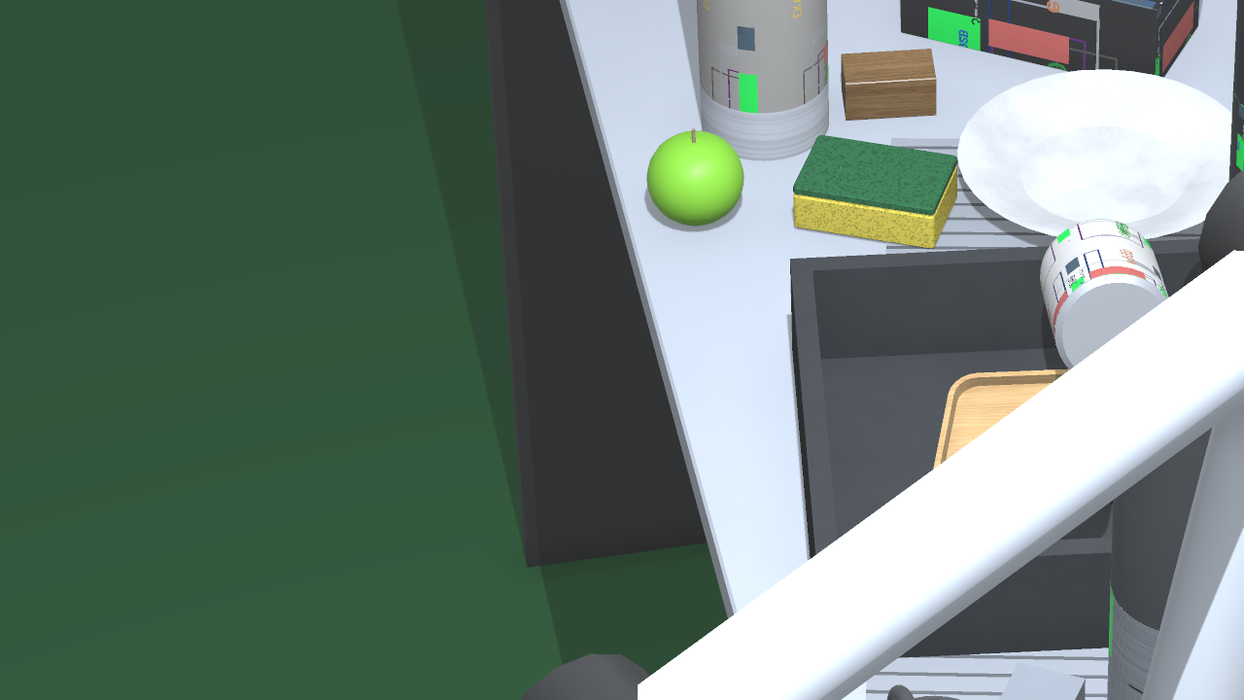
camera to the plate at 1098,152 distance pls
3.22m

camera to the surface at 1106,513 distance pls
2.93m

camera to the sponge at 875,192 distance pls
3.15m

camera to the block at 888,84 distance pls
3.25m

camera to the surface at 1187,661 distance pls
2.43m

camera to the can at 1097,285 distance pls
2.87m

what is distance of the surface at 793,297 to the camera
2.99m

